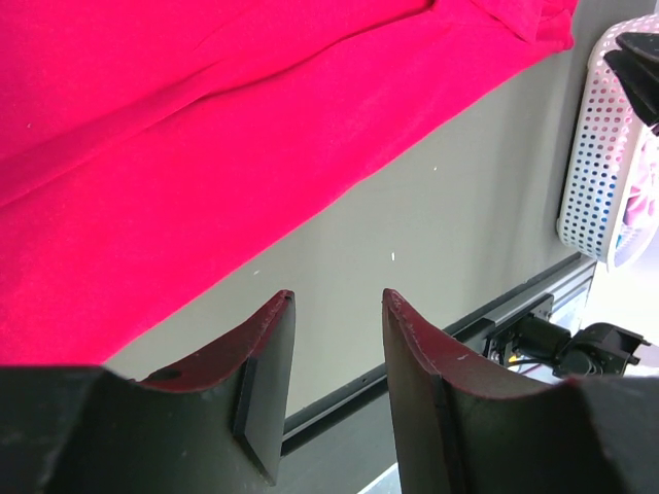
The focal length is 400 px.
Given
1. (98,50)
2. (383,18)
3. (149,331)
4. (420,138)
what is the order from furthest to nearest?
(420,138), (383,18), (149,331), (98,50)

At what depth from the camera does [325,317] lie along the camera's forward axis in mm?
337

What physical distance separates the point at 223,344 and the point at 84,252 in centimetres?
15.2

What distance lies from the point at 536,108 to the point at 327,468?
455mm

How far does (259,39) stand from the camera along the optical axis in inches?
8.86

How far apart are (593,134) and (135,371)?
1.890 feet

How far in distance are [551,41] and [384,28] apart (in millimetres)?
250

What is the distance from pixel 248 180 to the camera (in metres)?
0.249

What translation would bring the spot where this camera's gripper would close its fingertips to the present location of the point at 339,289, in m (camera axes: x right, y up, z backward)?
(0.003, -0.016, -0.188)

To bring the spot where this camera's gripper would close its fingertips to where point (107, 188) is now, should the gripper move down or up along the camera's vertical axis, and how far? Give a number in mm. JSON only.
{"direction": "up", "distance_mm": 49}

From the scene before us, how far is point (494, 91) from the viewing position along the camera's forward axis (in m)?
0.396

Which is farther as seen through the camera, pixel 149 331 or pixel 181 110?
pixel 149 331

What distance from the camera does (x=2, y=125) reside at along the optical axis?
6.58 inches

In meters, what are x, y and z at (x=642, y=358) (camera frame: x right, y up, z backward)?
(0.385, -0.139, -0.498)

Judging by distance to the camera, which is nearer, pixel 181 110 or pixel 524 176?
pixel 181 110

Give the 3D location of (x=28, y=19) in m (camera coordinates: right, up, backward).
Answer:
(-0.125, 0.093, -0.163)

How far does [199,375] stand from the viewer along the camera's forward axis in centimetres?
7.2

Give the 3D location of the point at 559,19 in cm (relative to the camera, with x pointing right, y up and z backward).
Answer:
(23.4, 23.8, -41.3)

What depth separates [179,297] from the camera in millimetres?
244

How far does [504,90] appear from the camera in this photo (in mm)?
407

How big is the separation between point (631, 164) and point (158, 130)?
533 millimetres

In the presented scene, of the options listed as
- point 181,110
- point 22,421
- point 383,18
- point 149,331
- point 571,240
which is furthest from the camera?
point 571,240

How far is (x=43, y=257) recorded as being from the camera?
0.192 meters

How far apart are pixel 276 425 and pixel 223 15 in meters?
0.202

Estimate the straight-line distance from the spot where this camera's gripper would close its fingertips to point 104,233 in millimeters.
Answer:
135

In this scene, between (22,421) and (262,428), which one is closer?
(22,421)

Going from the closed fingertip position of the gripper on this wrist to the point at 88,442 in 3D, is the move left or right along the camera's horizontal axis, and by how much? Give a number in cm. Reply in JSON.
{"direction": "left", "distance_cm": 2.2}
